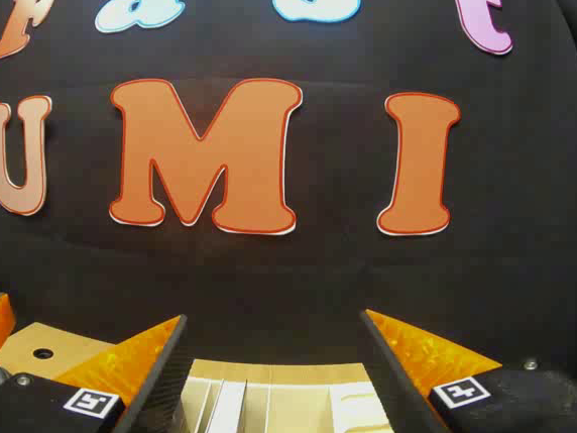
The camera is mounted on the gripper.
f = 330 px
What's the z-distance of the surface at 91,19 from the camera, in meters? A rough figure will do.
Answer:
0.47 m.
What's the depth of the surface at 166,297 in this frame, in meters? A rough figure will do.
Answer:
0.62 m.
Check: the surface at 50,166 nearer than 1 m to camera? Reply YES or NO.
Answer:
YES.
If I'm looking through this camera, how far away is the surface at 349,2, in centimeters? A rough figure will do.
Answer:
48 cm.
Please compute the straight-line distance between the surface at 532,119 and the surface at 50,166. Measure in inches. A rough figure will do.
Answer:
42 in.
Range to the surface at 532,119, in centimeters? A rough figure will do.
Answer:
55 cm.
